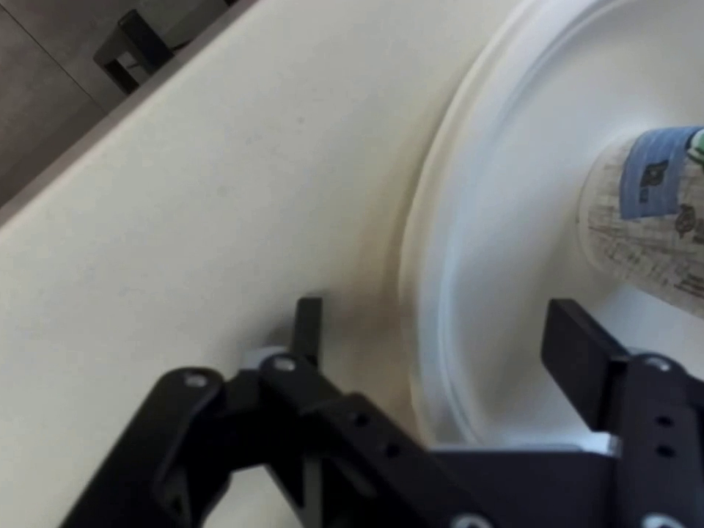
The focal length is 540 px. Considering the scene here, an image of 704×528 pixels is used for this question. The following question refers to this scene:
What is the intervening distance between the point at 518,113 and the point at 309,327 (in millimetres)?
102

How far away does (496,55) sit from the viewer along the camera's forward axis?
157 mm

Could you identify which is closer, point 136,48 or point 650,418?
point 650,418

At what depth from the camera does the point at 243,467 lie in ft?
0.382

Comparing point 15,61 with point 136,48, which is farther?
point 15,61

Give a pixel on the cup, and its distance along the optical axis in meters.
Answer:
[697, 227], 0.169 meters

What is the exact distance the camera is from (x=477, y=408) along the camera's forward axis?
8.22 inches

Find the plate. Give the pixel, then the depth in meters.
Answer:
(484,227), 0.190 meters

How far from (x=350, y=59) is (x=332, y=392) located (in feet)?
0.319

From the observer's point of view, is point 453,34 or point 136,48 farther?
point 136,48

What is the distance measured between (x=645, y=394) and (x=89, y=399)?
0.135 m

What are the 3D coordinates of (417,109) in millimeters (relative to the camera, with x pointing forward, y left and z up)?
(170, -20, 48)

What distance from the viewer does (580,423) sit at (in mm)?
244

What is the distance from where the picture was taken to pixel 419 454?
0.282 feet

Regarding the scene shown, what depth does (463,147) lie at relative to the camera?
158mm

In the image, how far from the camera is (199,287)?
15.2cm

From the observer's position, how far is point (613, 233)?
0.200 meters

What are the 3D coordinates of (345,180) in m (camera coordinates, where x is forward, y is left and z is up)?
(0.164, 0.002, 0.025)

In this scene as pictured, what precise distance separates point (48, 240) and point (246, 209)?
5.1 centimetres
